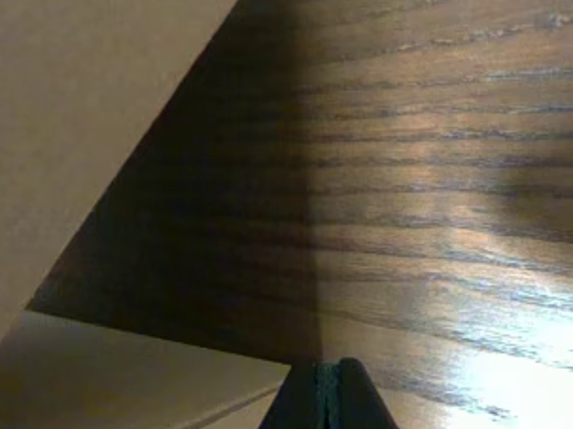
What's the depth of the spot at pixel (271,89) in this frame? I need it in cm. Roughly is fine. Reply in plain English.
Along the camera's viewing axis, the spot at pixel (271,89) is 16 cm out.

What is the depth value of the spot at pixel (466,176)? I need it in cm. Roughly is fine. Reply in plain English.
The picture puts the spot at pixel (466,176) at a depth of 12 cm.

The spot at pixel (331,254) is how far from the camera? I need it in cm. Roughly is fine. Reply in plain English.
Measured from the camera, the spot at pixel (331,254) is 15 cm away.

how far apart the spot at pixel (466,176) and the spot at pixel (339,176)
I need it in cm. Roughly is fine. Reply in plain English.
Measured point to point, the spot at pixel (466,176) and the spot at pixel (339,176) are 3 cm apart.

Which is farther out, the spot at pixel (339,176) or the spot at pixel (14,123)? Reply in plain English.
As for the spot at pixel (339,176) and the spot at pixel (14,123), the farther away is the spot at pixel (339,176).

Is the distance from the camera to the spot at pixel (80,65) greater than the distance to the spot at pixel (337,108)?
no

distance the spot at pixel (80,65) and the spot at pixel (271,89)
I need it in cm. Roughly is fine. Reply in plain English.
distance from the spot at pixel (80,65) to the spot at pixel (271,89) is roughly 6 cm

